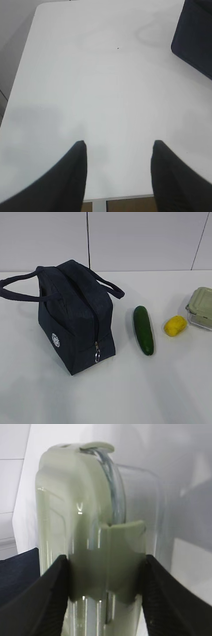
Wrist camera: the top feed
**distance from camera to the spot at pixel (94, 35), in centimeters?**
52.5 cm

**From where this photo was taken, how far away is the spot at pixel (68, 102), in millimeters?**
407 mm

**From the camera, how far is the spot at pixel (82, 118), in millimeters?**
382 mm

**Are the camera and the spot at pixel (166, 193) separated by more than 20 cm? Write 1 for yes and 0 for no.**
0

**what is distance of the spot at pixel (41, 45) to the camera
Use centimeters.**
52.2 cm

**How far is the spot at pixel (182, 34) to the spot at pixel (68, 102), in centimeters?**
24.9 cm

